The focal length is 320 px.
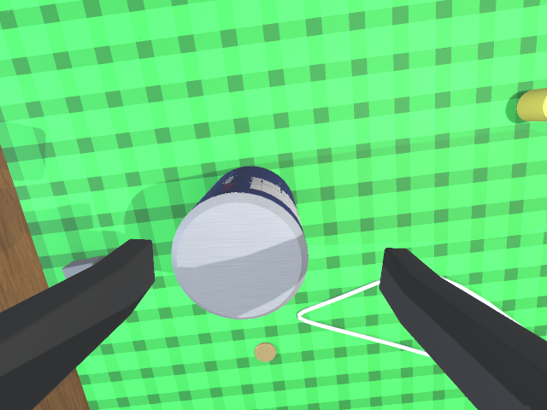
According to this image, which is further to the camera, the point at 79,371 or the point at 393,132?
the point at 79,371

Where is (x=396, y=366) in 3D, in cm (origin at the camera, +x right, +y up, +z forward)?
(12.2, -16.1, 31.5)

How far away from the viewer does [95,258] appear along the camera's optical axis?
0.915 ft

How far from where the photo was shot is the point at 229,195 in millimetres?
161

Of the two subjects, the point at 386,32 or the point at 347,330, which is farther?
the point at 347,330

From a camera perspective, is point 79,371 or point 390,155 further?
point 79,371

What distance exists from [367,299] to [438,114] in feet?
0.57

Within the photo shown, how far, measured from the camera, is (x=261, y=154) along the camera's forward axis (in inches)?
10.29

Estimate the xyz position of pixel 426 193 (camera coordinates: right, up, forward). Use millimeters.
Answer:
(131, 10, 271)

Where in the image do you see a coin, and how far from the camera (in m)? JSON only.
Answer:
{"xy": [265, 352], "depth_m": 0.308}

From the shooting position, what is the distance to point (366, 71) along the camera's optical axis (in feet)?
0.81

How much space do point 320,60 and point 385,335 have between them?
257 mm

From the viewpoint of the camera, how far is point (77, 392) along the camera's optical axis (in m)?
1.06

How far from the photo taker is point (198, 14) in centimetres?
23.5

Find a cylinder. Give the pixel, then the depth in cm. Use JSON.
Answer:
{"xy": [533, 105], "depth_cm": 23.6}

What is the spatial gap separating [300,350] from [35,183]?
282 mm

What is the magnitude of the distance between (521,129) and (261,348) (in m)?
0.30

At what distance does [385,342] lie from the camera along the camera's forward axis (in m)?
0.30

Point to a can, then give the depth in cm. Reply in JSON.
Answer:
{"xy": [242, 246], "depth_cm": 16.4}

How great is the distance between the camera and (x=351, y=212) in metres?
0.27
